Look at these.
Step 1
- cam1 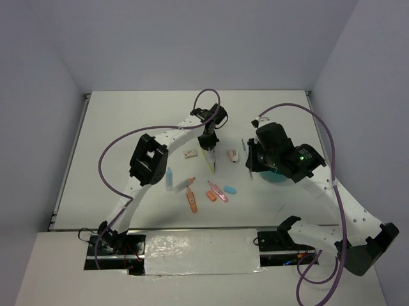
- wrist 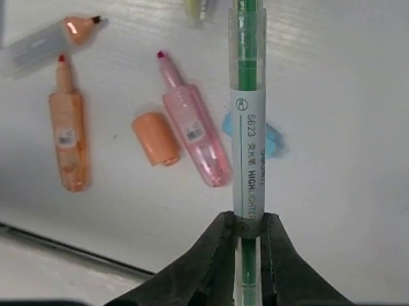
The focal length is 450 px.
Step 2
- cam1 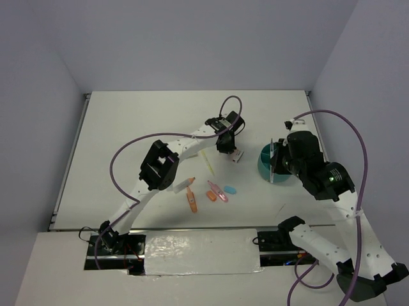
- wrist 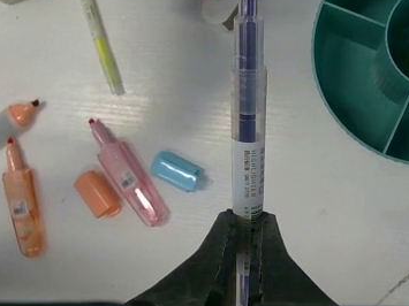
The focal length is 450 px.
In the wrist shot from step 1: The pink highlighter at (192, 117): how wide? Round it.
About 3 cm, judging by the image.
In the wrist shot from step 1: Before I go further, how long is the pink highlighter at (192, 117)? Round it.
12 cm.
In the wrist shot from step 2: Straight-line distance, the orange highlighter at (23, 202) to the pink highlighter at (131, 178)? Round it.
I get 11 cm.
